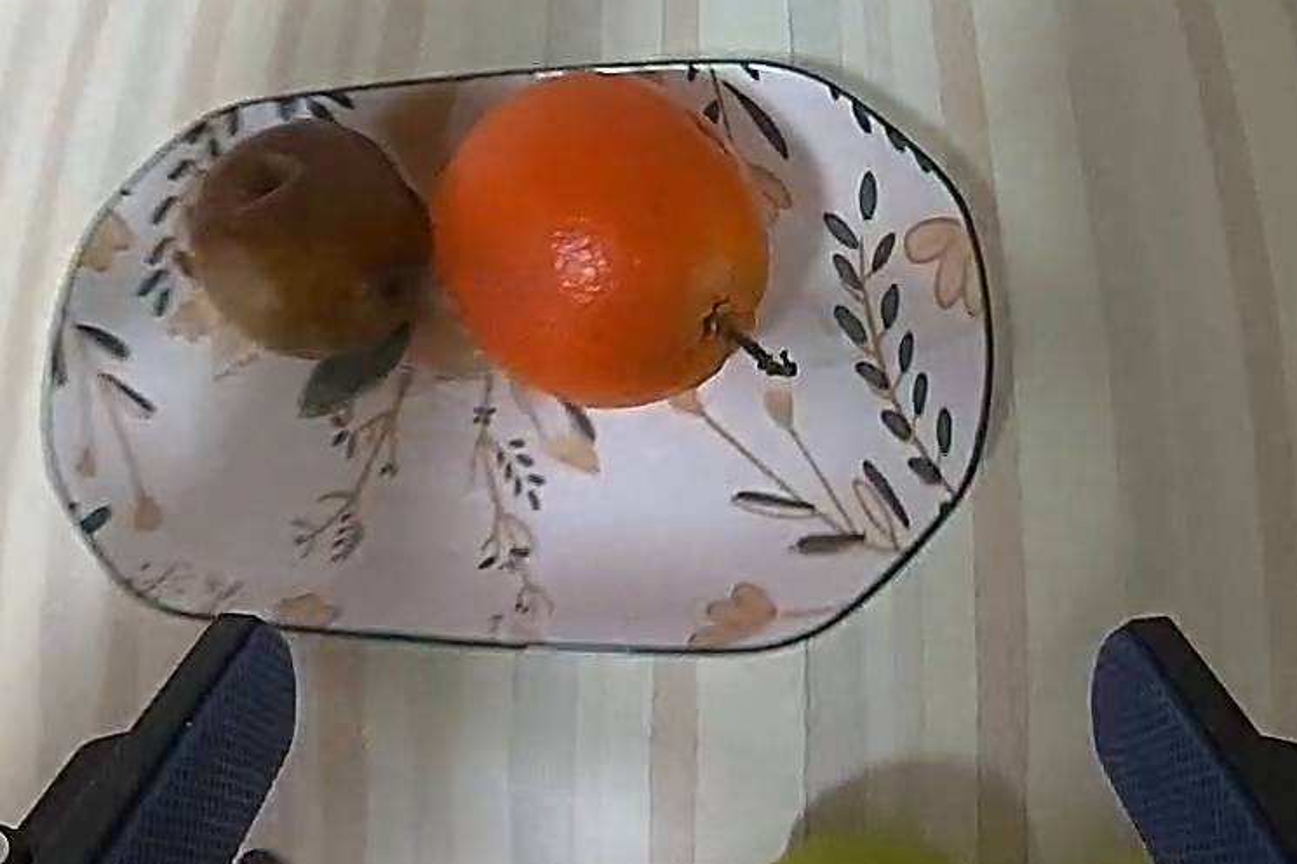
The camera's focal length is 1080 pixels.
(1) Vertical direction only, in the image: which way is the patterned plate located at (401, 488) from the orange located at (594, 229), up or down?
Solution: Down
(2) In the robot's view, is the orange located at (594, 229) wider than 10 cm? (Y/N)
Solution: N
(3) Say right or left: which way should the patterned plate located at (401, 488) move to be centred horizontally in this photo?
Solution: Right
